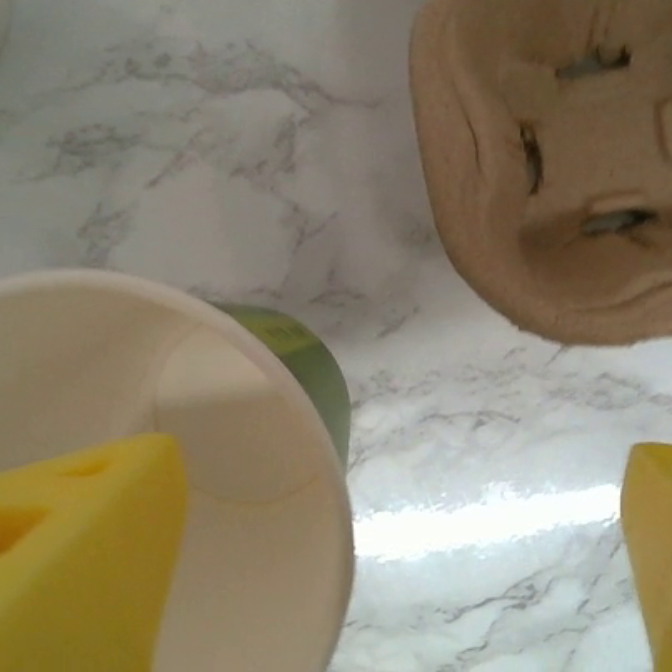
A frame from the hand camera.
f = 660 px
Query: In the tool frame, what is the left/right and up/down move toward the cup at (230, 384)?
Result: The gripper should go 5.6 cm left and 6.3 cm down.
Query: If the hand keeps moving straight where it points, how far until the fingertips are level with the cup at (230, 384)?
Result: 9.5 cm in the pointing direction.
